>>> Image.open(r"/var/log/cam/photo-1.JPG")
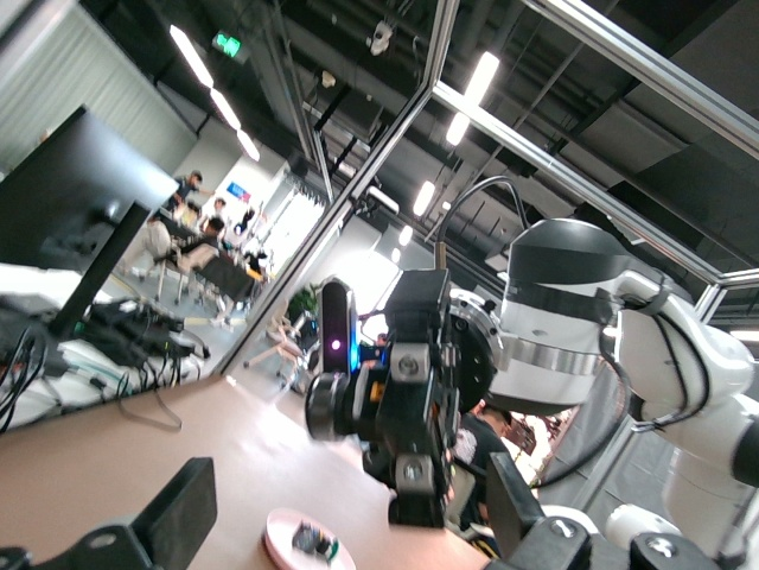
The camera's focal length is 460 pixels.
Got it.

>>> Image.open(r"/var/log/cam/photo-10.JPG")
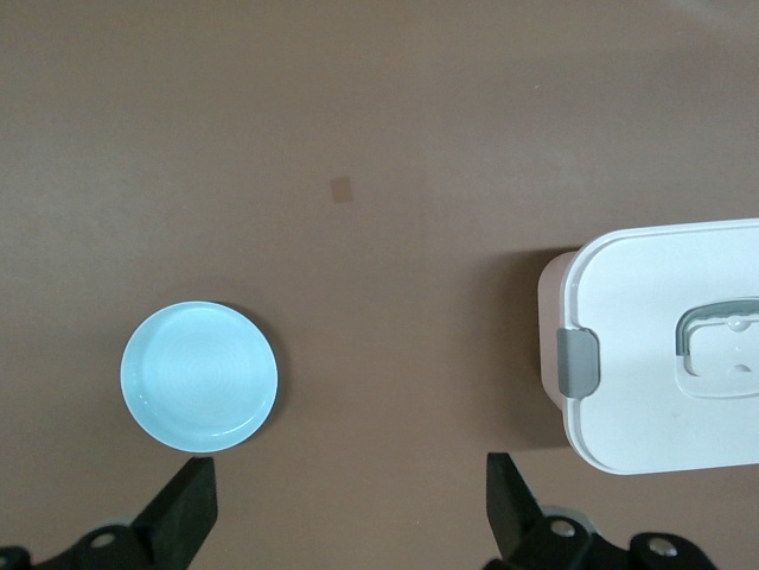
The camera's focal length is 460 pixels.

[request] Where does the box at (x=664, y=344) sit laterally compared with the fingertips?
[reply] right 271 mm
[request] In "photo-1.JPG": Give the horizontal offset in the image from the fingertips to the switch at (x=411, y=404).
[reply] right 25 mm
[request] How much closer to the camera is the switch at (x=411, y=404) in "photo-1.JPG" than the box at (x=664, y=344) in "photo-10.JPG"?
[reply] 179 mm
